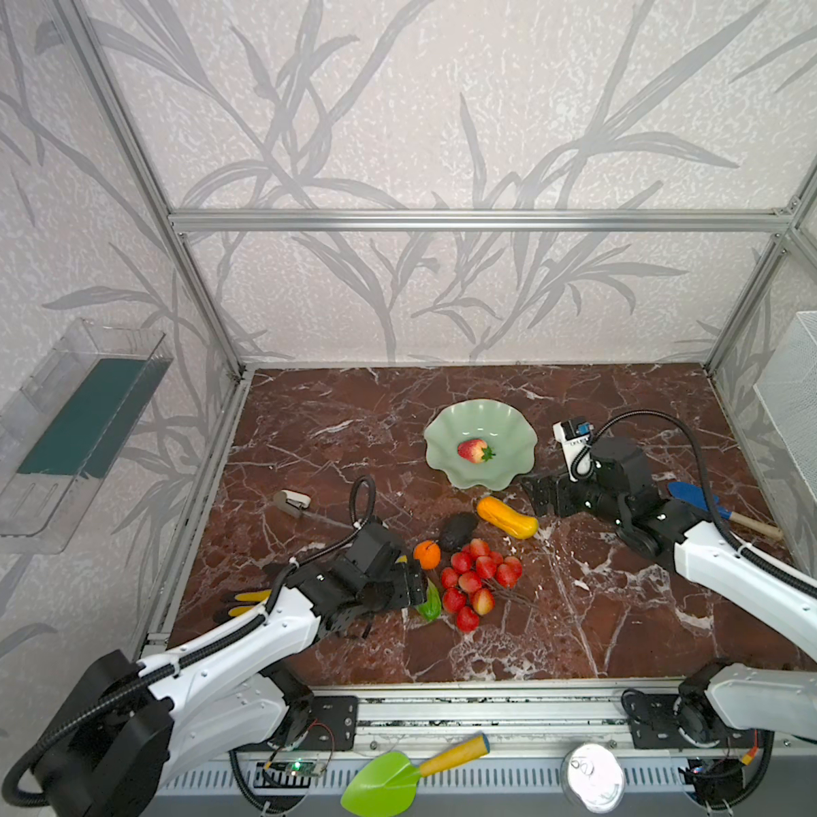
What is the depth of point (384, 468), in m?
1.055
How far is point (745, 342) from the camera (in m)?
1.168
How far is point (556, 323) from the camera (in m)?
1.194
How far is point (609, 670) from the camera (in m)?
0.806
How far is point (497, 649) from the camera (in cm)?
82.7
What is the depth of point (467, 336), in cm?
122.2
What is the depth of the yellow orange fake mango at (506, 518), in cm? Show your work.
Opposite edges: (476, 504), (535, 531)
Physical span ≈ 11.9 cm
Span in pixels = √((535 − 476)² + (531 − 504)²) = 65 px
Focal length ≈ 500 px
Depth = focal length × physical span / span in pixels = 500 × 11.9 / 65 = 91.5 cm
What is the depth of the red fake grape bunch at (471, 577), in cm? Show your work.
Opposite edges: (449, 558), (493, 596)
Physical span ≈ 9.7 cm
Span in pixels = √((493 − 449)² + (596 − 558)²) = 58 px
Depth = focal length × physical span / span in pixels = 500 × 9.7 / 58 = 83.6 cm
